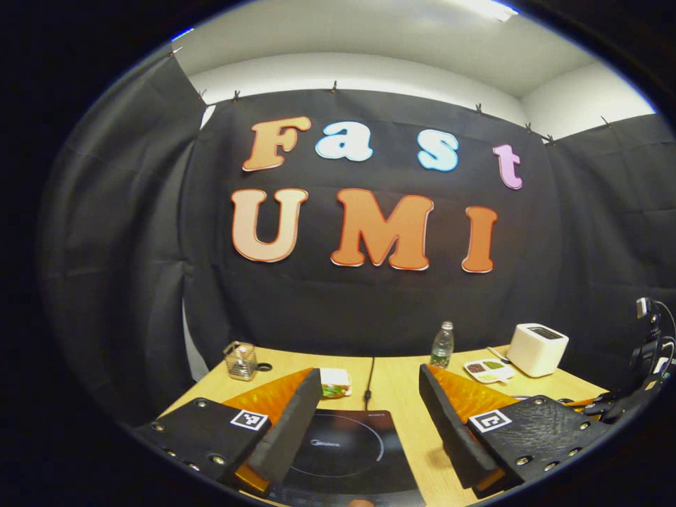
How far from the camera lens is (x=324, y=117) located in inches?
27.07

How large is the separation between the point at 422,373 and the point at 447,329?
0.442 metres

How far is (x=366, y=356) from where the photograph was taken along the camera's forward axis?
73.0 centimetres

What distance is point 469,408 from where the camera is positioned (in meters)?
0.068

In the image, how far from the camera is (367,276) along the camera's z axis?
712mm

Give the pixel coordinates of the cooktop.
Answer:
(348,451)

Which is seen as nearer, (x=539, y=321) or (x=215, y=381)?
(x=215, y=381)

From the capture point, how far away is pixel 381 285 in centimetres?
71.4

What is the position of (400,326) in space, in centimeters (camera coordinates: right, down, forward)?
(20.9, 28.7, 71.8)

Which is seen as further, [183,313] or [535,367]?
[183,313]

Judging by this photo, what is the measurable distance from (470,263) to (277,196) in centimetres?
71.1

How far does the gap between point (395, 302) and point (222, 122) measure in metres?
1.055

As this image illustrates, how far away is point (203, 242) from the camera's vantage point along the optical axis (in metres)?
0.738

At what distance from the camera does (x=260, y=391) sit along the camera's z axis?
0.102 m

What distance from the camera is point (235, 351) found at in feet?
1.552

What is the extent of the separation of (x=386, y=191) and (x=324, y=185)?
19.9 cm

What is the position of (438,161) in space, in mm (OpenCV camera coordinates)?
(350, -382, 693)
